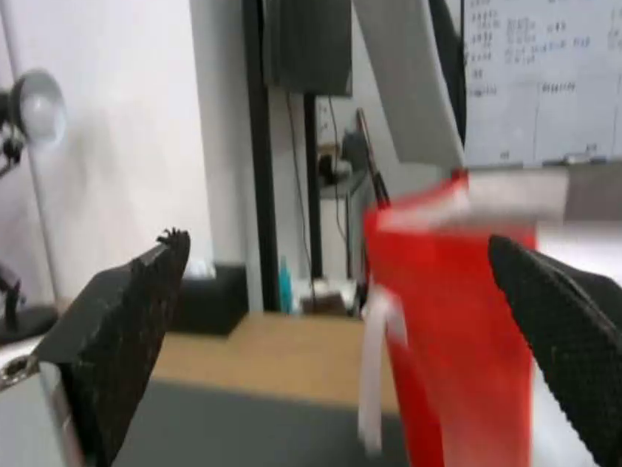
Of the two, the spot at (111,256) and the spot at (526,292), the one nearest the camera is the spot at (526,292).
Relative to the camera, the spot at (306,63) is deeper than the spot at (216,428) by 52.6 cm.
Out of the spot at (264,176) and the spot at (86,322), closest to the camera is the spot at (86,322).
